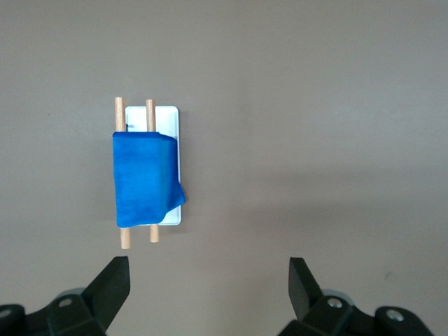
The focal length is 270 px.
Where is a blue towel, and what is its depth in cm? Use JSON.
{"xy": [148, 189], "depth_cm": 42.9}
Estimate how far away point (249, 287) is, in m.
0.587
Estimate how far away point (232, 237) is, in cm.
57.6
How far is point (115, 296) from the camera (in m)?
0.135
